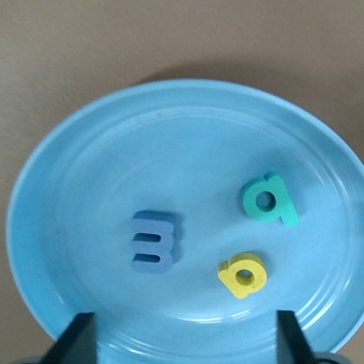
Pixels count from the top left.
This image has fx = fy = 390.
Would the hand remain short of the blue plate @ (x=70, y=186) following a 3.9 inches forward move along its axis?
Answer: No.
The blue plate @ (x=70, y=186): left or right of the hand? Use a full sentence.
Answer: Horizontally, the blue plate @ (x=70, y=186) is offset from the gripper to the left.
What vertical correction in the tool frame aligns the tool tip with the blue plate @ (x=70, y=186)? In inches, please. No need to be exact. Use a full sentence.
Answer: In the end effector frame, the vertical misalignment between the approach axis and the blue plate @ (x=70, y=186) is 2 inches up.
